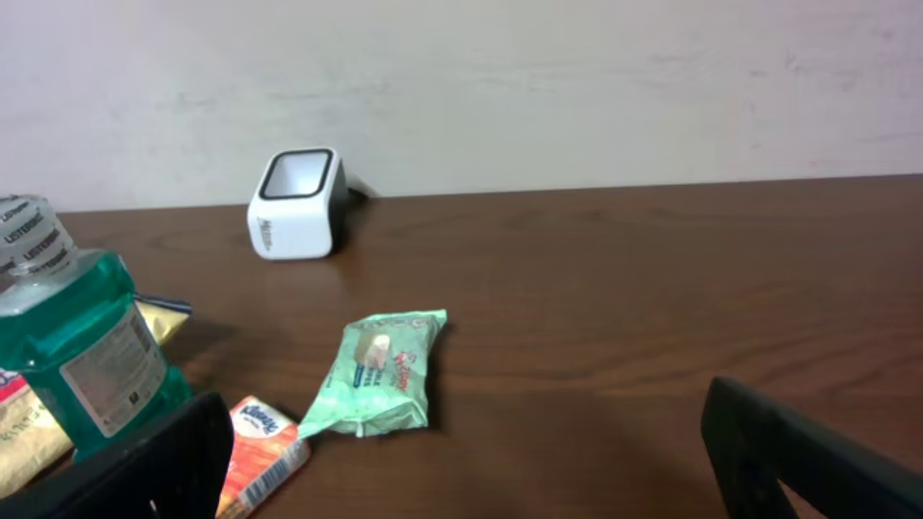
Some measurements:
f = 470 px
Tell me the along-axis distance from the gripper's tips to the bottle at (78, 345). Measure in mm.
129

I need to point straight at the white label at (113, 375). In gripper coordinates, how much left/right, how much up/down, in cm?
left: 19.6 and down: 9.9

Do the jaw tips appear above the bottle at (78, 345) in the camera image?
no

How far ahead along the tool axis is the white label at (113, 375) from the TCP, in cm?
13.8

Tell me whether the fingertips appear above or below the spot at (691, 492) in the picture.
above

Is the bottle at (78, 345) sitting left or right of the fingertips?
left

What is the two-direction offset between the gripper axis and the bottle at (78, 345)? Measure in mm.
left: 200 and down: 72

